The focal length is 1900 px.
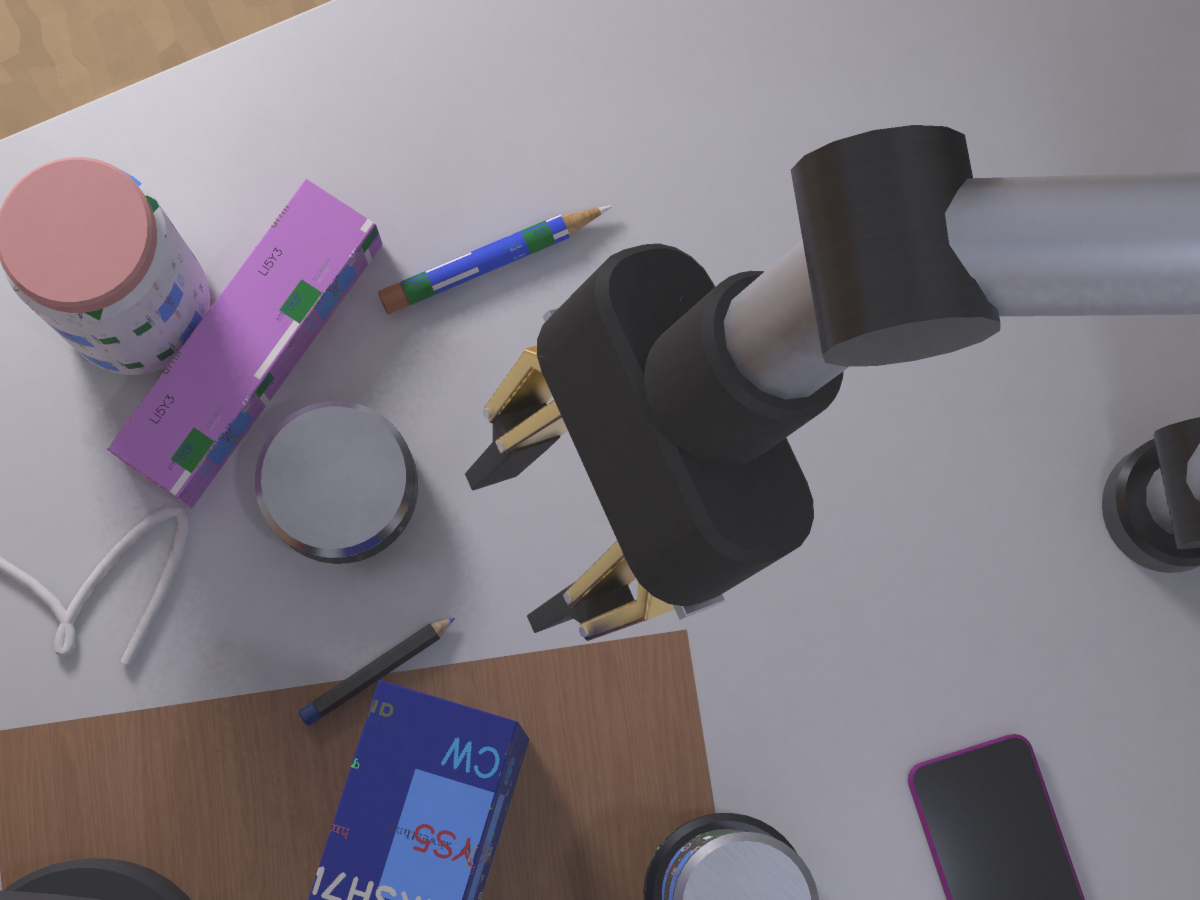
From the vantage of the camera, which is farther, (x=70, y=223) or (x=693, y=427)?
(x=70, y=223)

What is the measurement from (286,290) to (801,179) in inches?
19.66

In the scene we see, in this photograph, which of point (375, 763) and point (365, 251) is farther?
point (365, 251)

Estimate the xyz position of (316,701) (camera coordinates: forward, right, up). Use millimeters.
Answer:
(1011, -151, -134)

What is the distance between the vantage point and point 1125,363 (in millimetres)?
1060

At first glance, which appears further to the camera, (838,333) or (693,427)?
(693,427)

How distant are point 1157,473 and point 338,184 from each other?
0.48 metres

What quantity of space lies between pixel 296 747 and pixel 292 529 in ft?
0.39

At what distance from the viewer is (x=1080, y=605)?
3.394 ft

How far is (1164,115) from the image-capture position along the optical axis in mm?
1088

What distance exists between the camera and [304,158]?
107.7cm

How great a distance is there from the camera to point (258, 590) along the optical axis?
1031mm

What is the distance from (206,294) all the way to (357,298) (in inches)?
3.26

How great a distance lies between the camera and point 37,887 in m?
0.97

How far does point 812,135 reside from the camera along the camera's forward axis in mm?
1083

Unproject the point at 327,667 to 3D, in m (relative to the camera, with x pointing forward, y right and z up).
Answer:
(1.023, -0.147, -0.117)

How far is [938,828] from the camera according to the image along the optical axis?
1.00m
